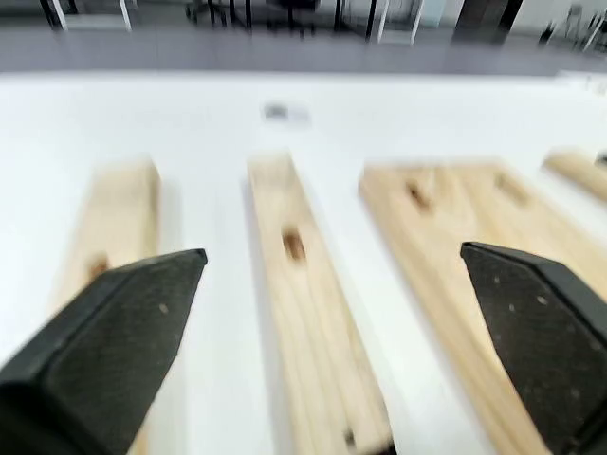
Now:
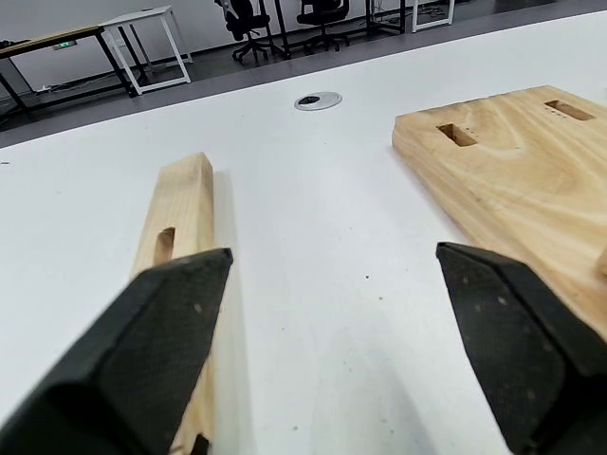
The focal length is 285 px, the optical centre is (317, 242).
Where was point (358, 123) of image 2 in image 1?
[325, 151]
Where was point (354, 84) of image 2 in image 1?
[323, 103]
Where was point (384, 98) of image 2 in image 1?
[352, 127]
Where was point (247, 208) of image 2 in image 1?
[199, 235]
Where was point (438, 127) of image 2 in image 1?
[404, 187]
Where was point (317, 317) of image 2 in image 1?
[273, 388]
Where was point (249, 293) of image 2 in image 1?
[197, 352]
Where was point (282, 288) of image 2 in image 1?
[235, 348]
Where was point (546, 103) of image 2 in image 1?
[496, 180]
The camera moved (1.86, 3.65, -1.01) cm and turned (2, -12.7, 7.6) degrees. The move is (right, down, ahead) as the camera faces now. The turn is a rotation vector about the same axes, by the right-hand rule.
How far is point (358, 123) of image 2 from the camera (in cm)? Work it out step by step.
Same point in image 1: (325, 151)
Lens distortion: small
Without the rotation = (325, 151) rotated by (-2, 12.7, -7.6) degrees = (377, 155)
Parallax in y = 155 - 123 = 32 px
Pixels from centre = 155 - 242 = -87 px
Depth = (focal length × move down - pixels from centre × move ahead) / parallax = (285 × 3.65 - (-87) × (-1.01)) / 32 = (1040.25 - 87.87) / 32 = 952.38 / 32 = 29.8 cm
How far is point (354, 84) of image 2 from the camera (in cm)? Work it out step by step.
Same point in image 1: (323, 103)
Lens distortion: small
Without the rotation = (323, 103) rotated by (-2, 12.7, -7.6) degrees = (369, 108)
Parallax in y = 108 - 84 = 24 px
Pixels from centre = 108 - 242 = -134 px
Depth = (focal length × move down - pixels from centre × move ahead) / parallax = (285 × 3.65 - (-134) × (-1.01)) / 24 = (1040.25 - 135.34) / 24 = 904.91 / 24 = 37.7 cm
